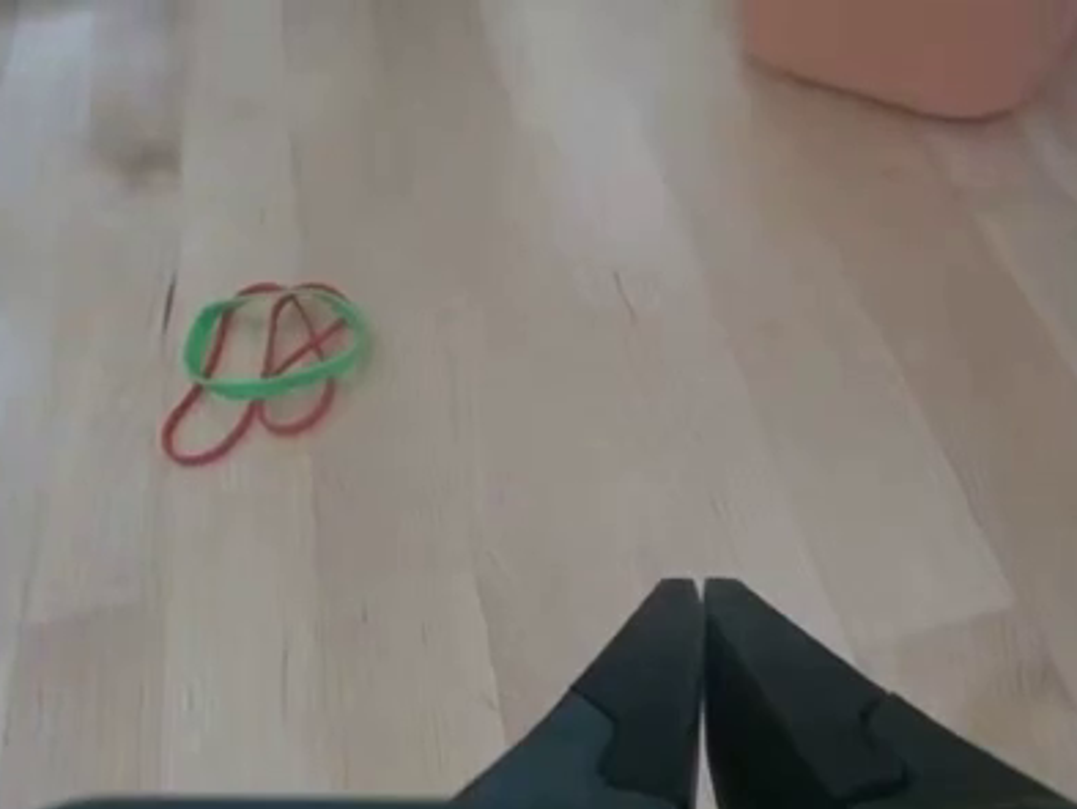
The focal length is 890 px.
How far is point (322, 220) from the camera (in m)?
0.347
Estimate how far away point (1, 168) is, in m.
0.393
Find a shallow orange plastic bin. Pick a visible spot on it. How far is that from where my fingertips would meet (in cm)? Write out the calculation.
Where the fingertips would meet: pixel (698, 642), depth ≈ 10.9 cm
Shallow orange plastic bin: pixel (941, 56), depth ≈ 30.7 cm
Forward = object depth - fingertip depth = 30.7 - 10.9 = 19.8 cm
Right of the fingertips ≈ 10.4 cm
Down from the fingertips ≈ -16.9 cm
Straight-line distance = sqrt(forward^2 + right^2 + down^2) = sqrt(19.8^2 + 10.4^2 + (-16.9)^2) = 28.0 cm
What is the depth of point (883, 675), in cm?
22.8
